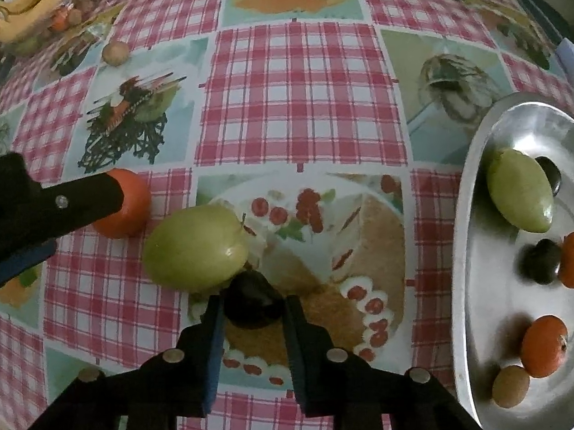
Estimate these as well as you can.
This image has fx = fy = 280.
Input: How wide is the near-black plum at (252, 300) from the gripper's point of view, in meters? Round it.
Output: 0.03 meters.
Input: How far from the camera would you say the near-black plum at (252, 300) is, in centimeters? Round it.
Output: 12 centimeters.
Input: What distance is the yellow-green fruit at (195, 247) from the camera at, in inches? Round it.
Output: 4 inches.
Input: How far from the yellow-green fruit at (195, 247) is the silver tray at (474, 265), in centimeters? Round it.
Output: 14 centimeters.
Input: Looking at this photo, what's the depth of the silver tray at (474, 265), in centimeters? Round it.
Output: 11 centimeters.
